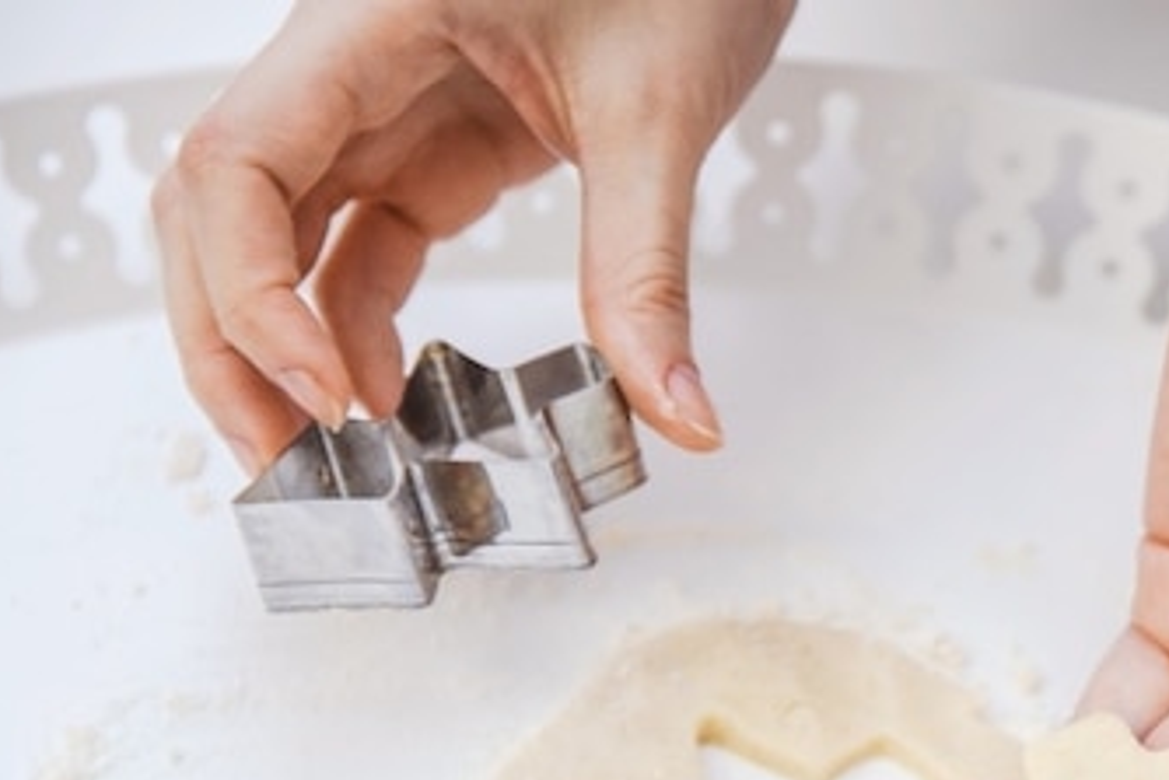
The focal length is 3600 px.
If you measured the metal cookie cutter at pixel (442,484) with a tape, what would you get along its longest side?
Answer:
81 mm
